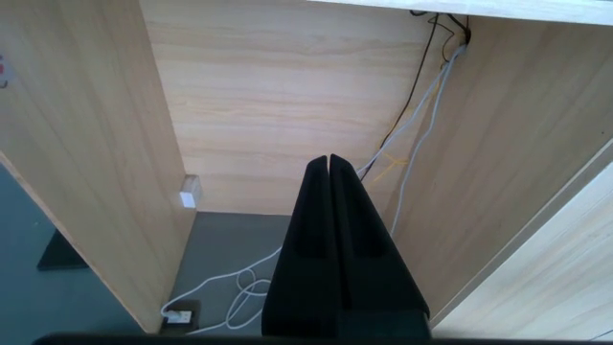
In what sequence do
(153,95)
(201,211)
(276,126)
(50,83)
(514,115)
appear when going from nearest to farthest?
(50,83), (514,115), (153,95), (276,126), (201,211)

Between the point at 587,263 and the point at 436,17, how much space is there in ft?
1.882

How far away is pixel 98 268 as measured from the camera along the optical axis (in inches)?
24.97

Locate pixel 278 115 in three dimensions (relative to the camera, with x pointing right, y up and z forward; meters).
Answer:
(-0.077, 0.185, 0.917)

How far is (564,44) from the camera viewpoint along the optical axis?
18.69 inches

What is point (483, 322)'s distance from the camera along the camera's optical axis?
73.9 cm

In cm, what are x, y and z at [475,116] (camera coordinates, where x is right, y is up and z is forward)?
(36.1, 13.5, 67.3)

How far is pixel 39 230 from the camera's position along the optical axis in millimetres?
1080

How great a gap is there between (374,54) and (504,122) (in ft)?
1.143

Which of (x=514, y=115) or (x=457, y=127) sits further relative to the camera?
(x=457, y=127)

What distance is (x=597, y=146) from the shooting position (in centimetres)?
41.7

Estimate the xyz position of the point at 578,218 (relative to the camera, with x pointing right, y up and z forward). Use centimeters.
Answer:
(41.8, -5.9, 48.7)

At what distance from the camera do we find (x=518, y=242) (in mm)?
546

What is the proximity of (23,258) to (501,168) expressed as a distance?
1.362 metres

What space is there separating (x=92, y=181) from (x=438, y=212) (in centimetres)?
76.1

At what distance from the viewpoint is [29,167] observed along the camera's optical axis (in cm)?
45.7

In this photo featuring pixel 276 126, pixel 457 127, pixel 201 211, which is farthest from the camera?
pixel 201 211

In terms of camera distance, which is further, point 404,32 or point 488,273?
point 404,32

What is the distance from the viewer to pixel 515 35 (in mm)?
575

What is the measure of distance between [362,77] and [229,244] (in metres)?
0.731

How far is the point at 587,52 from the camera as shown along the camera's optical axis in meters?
0.438

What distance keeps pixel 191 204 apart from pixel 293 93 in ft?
1.688

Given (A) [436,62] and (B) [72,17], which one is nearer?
(B) [72,17]
